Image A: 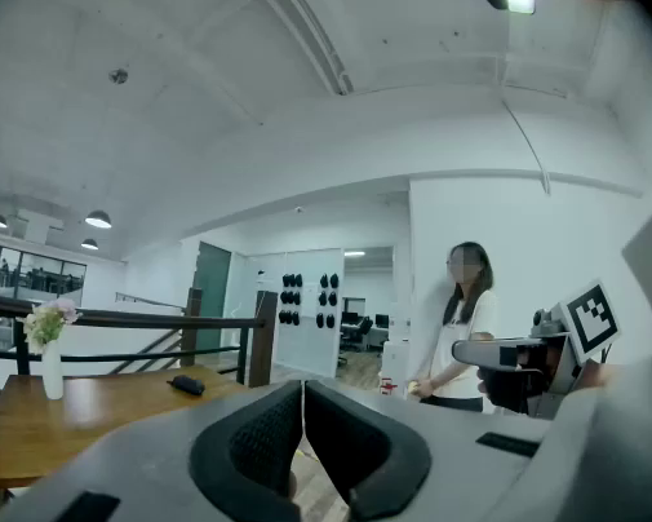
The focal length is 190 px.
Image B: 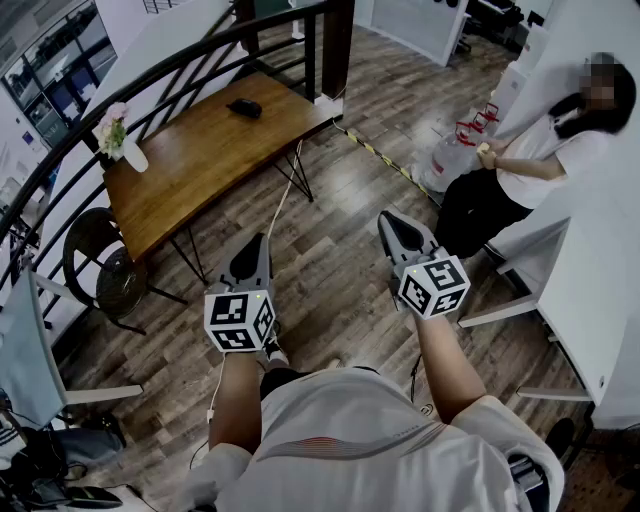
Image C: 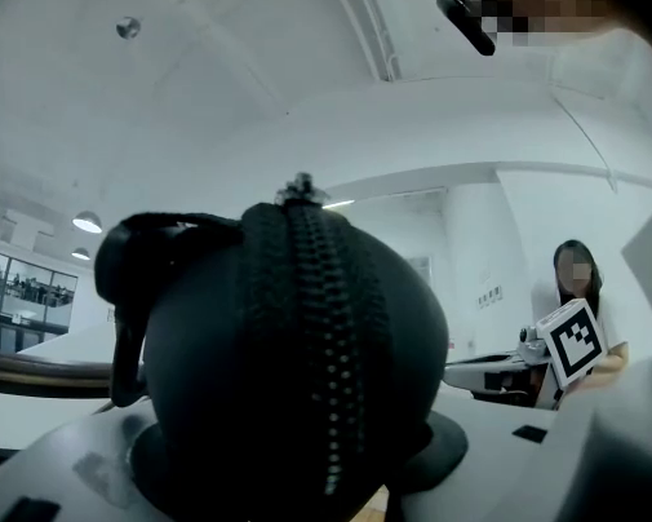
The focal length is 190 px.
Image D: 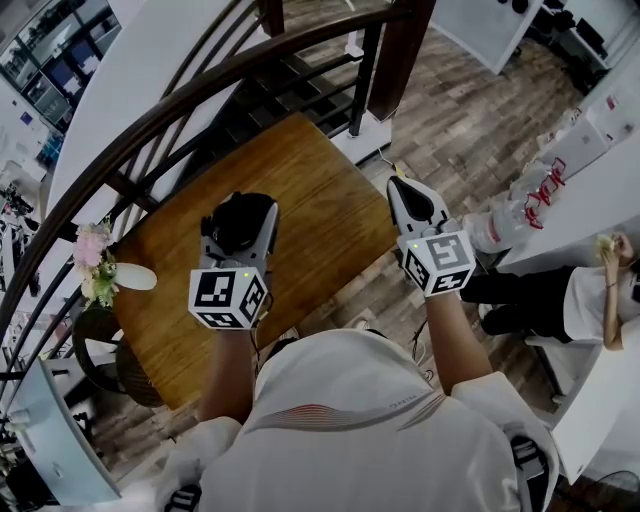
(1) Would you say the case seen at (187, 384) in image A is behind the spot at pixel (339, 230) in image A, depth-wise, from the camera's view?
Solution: Nope
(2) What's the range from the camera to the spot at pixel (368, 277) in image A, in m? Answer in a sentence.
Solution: The depth at the spot at pixel (368, 277) in image A is 6.52 metres.
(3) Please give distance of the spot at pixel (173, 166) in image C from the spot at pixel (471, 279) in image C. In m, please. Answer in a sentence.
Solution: distance from the spot at pixel (173, 166) in image C to the spot at pixel (471, 279) in image C is roughly 4.35 metres
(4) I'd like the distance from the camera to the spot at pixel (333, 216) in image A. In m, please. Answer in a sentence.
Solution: From where the picture was taken, the spot at pixel (333, 216) in image A is about 3.87 metres away.
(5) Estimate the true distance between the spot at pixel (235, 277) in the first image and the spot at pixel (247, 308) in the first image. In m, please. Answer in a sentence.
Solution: The spot at pixel (235, 277) in the first image and the spot at pixel (247, 308) in the first image are 0.79 metres apart.
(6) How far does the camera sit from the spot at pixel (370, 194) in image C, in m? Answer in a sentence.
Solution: The picture puts the spot at pixel (370, 194) in image C at a depth of 1.44 metres.
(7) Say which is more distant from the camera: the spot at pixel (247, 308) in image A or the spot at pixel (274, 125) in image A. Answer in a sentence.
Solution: Ranking the spot at pixel (247, 308) in image A and the spot at pixel (274, 125) in image A by depth, the farther comes out as the spot at pixel (247, 308) in image A.
